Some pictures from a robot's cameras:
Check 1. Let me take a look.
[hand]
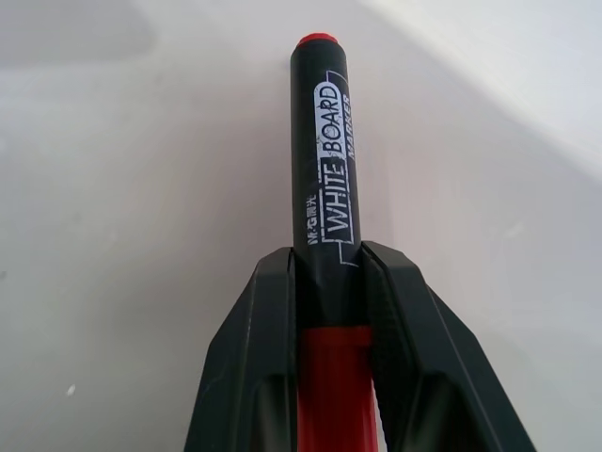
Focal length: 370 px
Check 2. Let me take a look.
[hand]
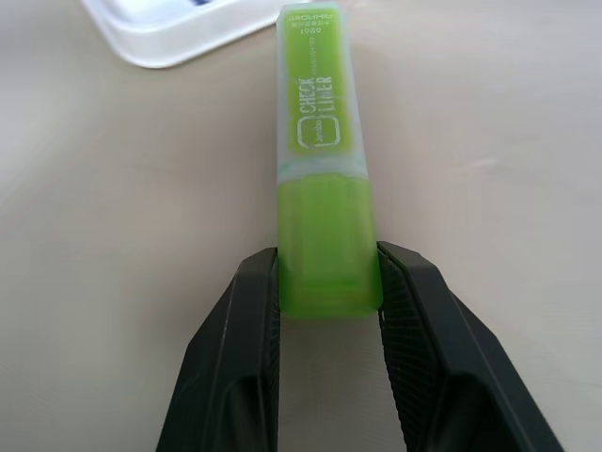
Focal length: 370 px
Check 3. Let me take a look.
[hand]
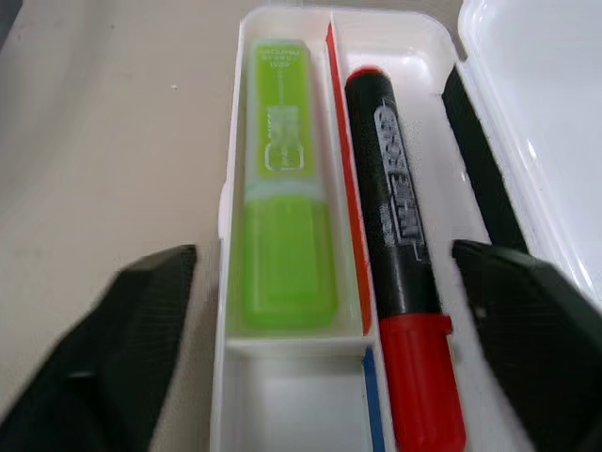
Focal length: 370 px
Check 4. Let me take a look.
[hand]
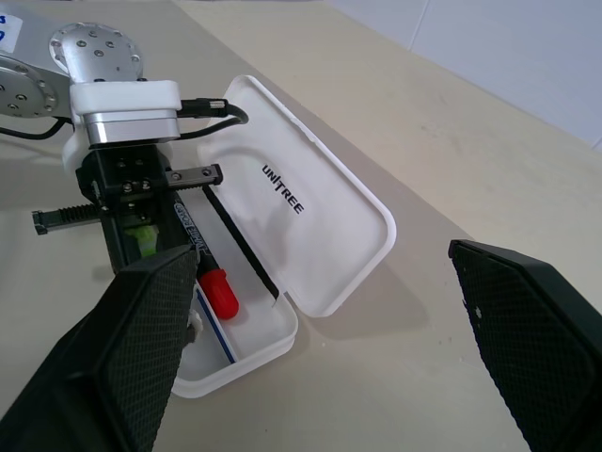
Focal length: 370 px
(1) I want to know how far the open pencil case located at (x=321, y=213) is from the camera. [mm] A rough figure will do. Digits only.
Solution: 251
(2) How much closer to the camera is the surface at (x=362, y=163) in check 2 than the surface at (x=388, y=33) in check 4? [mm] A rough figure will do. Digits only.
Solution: 641
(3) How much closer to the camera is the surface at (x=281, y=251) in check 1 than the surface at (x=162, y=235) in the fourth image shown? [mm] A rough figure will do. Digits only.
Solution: 140
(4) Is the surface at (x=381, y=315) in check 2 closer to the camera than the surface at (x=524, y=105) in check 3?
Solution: Yes
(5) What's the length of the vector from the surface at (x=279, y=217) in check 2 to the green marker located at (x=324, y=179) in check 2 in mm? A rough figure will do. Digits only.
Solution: 14
